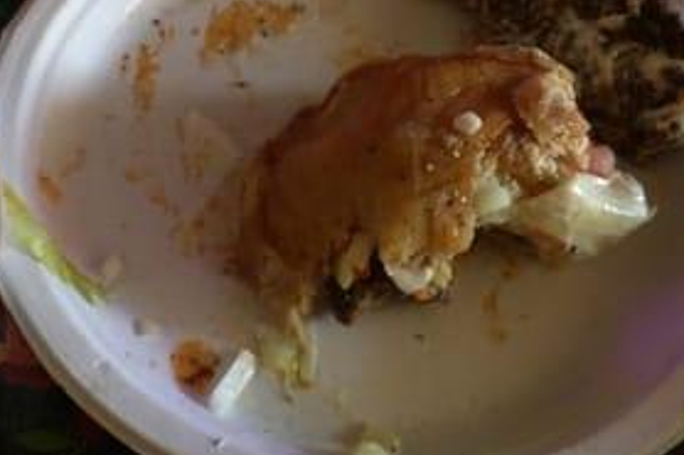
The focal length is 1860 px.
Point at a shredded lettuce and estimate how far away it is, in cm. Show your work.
Position in the image: (581, 212)
Endpoints: (495, 222), (650, 205)
Size in the image = √((650 − 495)² + (222 − 205)²) = 156 px
Real size ≈ 4.9 cm
Depth = focal length × real size ÷ size in the image = 1860 × 4.9 ÷ 156 = 58.4 cm
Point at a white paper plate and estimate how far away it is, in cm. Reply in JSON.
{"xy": [402, 372], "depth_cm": 58.3}
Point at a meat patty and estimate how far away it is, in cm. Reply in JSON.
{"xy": [567, 11], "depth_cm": 62.5}
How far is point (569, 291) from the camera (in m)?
0.598
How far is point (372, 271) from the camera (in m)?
0.578
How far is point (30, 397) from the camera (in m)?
0.586
